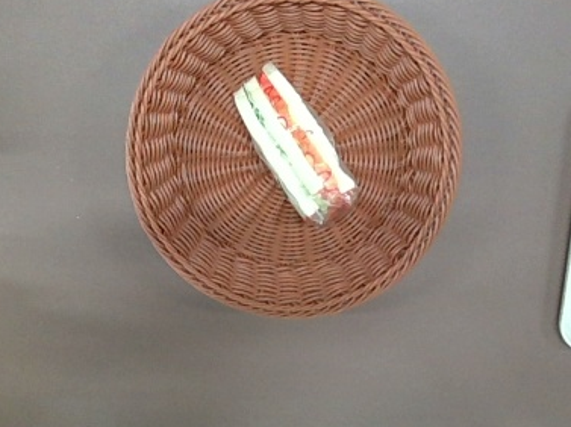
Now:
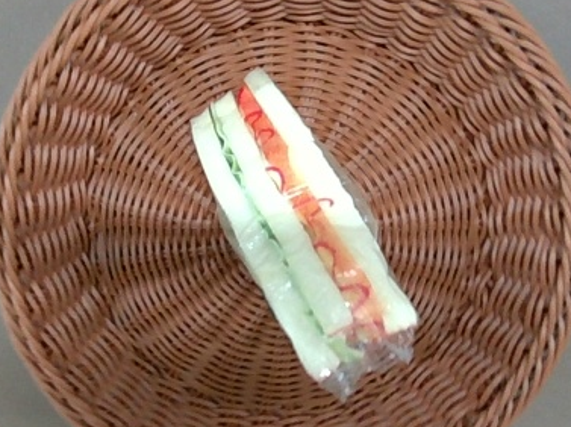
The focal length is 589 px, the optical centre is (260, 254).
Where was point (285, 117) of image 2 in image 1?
[285, 88]
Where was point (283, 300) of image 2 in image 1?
[289, 183]
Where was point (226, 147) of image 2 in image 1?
[255, 107]
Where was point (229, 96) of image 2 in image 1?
[254, 78]
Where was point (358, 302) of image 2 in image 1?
[326, 178]
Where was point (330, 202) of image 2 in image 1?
[311, 132]
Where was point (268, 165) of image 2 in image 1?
[278, 115]
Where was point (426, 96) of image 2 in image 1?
[366, 69]
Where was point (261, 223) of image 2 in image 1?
[276, 146]
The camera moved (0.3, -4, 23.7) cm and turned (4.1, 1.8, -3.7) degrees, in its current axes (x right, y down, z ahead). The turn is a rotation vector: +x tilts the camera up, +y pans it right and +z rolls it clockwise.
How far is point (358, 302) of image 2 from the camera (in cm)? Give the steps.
In image 1: (326, 178)
Lens distortion: small
Without the rotation = (326, 178) rotated by (-4.1, -1.8, 3.7) degrees = (310, 224)
Parallax in y = 224 − 302 = -78 px
Pixels from centre = 224 − 254 = -30 px
Depth = (focal length × move down − pixels from centre × move ahead) / parallax = (589 × (-4) − (-30) × 23.7) / (-78) = (-2356 − (-711)) / (-78) = -1645 / (-78) = 21.1 cm
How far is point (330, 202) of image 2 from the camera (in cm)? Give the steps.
In image 1: (311, 132)
Lens distortion: small
Without the rotation = (311, 132) rotated by (-4.1, -1.8, 3.7) degrees = (298, 178)
Parallax in x = 298 − 330 = -32 px
Pixels from centre = 298 − 260 = 38 px
Depth = (focal length × move right − pixels from centre × move ahead) / parallax = (589 × 0.3 − 38 × 23.7) / (-32) = (176.7 − 900.6) / (-32) = -723.9 / (-32) = 22.6 cm
